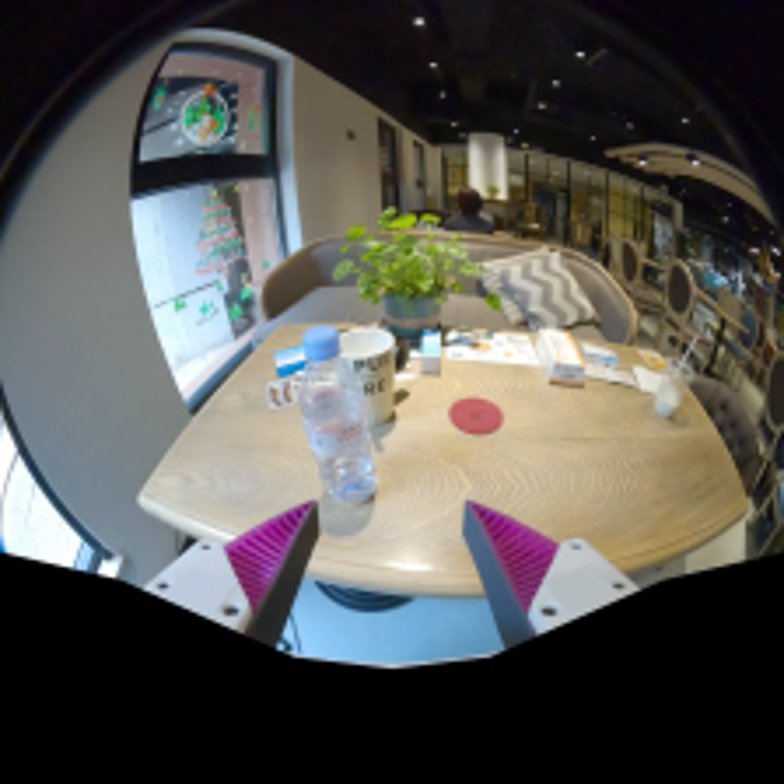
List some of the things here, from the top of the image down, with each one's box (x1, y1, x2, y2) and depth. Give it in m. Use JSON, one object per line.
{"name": "green potted plant", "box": [332, 206, 480, 340], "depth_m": 0.589}
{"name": "grey sofa", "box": [259, 234, 637, 343], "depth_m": 1.542}
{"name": "wooden chair", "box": [620, 238, 665, 336], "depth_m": 2.095}
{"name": "patterned cushion", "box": [483, 245, 550, 326], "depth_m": 1.393}
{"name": "patterned cushion", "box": [500, 252, 598, 329], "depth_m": 1.237}
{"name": "clear plastic water bottle", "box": [298, 326, 378, 504], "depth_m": 0.269}
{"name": "white mug", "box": [340, 329, 396, 427], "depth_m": 0.397}
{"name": "white cardboard box", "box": [536, 329, 584, 385], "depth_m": 0.550}
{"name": "small blue white box", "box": [420, 332, 441, 374], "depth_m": 0.612}
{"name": "small blue white box", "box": [273, 346, 308, 378], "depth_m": 0.600}
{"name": "red round coaster", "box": [448, 399, 504, 434], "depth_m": 0.486}

